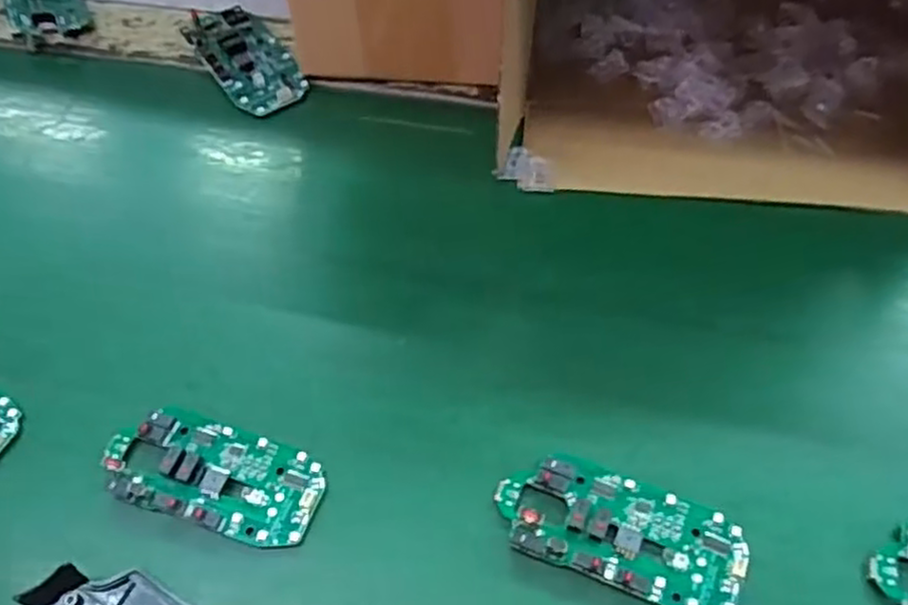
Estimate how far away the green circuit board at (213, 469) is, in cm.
30.7
